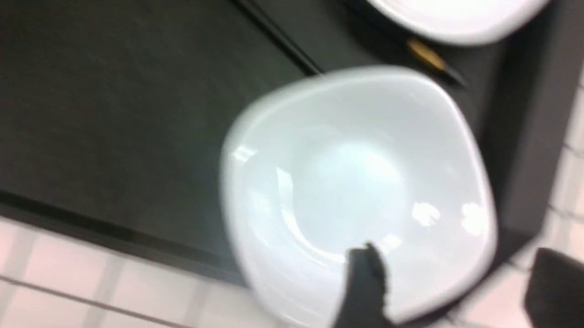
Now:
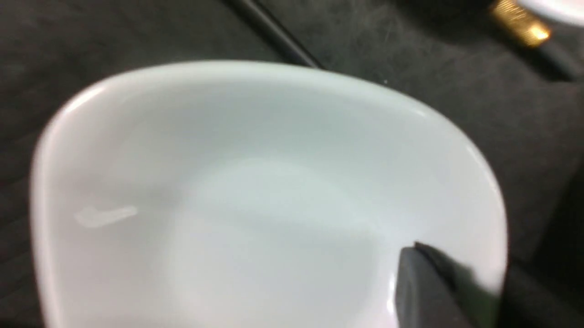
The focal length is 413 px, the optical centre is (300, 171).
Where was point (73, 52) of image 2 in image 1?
[185, 55]
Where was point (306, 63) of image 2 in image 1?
[309, 63]
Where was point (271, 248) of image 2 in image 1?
[289, 164]
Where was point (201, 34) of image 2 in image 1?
[254, 48]
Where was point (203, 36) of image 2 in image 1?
[254, 49]
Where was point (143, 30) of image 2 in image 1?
[223, 45]
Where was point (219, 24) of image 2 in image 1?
[263, 43]
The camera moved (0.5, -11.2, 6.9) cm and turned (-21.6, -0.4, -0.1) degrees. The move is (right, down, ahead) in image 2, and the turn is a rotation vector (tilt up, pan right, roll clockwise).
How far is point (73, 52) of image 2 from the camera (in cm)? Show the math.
Match in image 1: (185, 55)
Lens distortion: small
With the camera's turn undone = (185, 55) rotated by (21.6, 0.4, 0.1) degrees = (165, -143)
Parallax in y = -143 − 52 = -195 px
Pixels from centre = -143 − 171 = -314 px
Depth = (focal length × move down − pixels from centre × move ahead) ÷ parallax = (413 × (-11.2) − (-314) × 6.9) ÷ (-195) = (-4625.6 − (-2166.6)) ÷ (-195) = -2459 ÷ (-195) = 12.6 cm
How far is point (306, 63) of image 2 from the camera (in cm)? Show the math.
Match in image 1: (309, 63)
Lens distortion: small
With the camera's turn undone = (309, 63) rotated by (21.6, 0.4, 0.1) degrees = (314, -132)
Parallax in y = -132 − 63 = -195 px
Pixels from centre = -132 − 171 = -303 px
Depth = (focal length × move down − pixels from centre × move ahead) ÷ parallax = (413 × (-11.2) − (-303) × 6.9) ÷ (-195) = (-4625.6 − (-2090.7)) ÷ (-195) = -2534.9 ÷ (-195) = 13.0 cm
